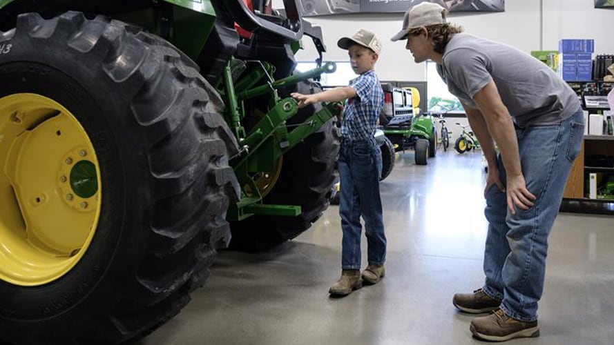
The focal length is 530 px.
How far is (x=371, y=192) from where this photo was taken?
9.89 feet

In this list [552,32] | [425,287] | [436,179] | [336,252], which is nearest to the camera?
[425,287]

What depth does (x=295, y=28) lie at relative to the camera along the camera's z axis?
10.1 feet

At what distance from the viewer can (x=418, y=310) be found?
8.83 ft

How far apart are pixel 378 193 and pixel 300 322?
0.93m

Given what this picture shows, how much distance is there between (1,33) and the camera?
6.73 ft

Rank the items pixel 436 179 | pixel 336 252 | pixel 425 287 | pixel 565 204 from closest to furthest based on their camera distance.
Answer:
pixel 425 287
pixel 336 252
pixel 565 204
pixel 436 179

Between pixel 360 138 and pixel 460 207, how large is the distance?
2915mm

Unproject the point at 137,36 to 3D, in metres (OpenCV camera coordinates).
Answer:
(-0.62, -0.50, 1.92)

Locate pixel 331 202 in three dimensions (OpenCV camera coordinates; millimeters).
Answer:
(276, 334, 5840)

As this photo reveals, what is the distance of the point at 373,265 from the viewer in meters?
3.18

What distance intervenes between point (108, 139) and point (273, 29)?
115 cm

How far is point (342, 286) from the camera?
9.50ft

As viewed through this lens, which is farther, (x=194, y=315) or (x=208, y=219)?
(x=194, y=315)

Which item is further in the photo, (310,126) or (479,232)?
(479,232)

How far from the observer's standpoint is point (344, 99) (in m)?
2.87

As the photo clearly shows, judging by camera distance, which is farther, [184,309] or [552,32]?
[552,32]

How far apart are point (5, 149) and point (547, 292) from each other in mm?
2837

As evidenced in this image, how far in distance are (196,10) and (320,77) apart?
1431 mm

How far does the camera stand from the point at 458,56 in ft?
7.28

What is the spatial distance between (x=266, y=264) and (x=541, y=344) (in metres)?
1.75

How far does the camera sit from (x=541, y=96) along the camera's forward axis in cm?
229

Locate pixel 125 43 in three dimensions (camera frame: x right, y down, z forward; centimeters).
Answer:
(-65, -46, 187)
